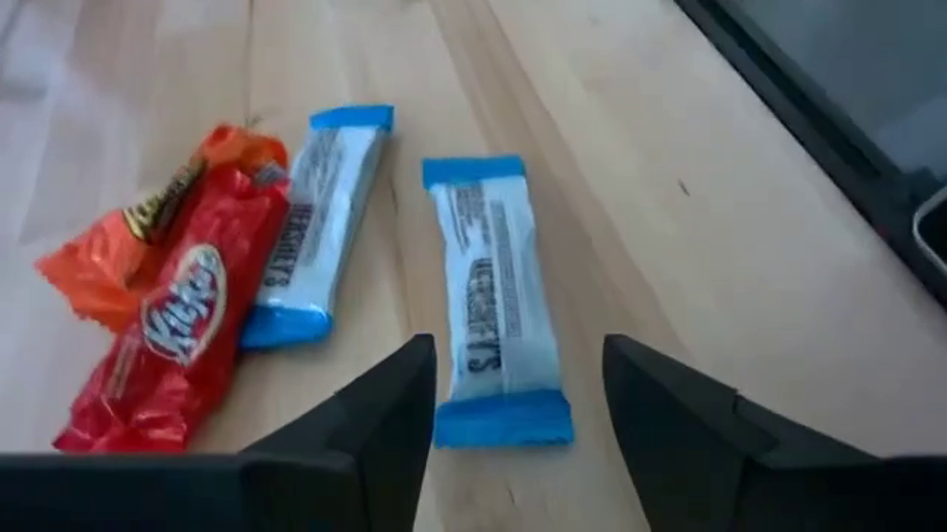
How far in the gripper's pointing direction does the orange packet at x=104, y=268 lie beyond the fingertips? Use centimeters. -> Still 3.7cm.
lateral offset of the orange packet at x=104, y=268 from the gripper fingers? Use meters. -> Around 0.122m left.
